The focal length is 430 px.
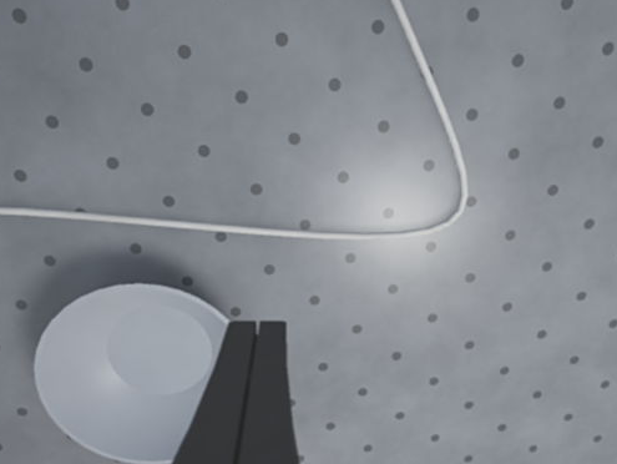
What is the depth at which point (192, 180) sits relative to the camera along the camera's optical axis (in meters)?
0.272

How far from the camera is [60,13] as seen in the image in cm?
23.8

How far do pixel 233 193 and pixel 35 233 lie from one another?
0.130 meters

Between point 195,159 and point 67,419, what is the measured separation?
0.192 metres

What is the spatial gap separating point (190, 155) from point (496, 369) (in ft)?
0.920

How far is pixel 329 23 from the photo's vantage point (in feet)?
0.826

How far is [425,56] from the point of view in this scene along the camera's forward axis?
0.861ft

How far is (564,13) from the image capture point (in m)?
0.262

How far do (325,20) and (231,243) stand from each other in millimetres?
148

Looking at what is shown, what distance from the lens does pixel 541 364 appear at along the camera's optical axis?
13.37 inches

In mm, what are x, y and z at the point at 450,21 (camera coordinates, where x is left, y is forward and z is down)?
(-83, 258, -124)

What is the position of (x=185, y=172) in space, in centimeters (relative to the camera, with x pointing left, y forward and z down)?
(7.8, 27.0, -3.7)

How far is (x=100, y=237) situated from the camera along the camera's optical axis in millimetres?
277

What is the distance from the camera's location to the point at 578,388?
350 mm

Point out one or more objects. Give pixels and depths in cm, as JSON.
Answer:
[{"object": "bowl", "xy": [129, 369], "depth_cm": 30.4}]
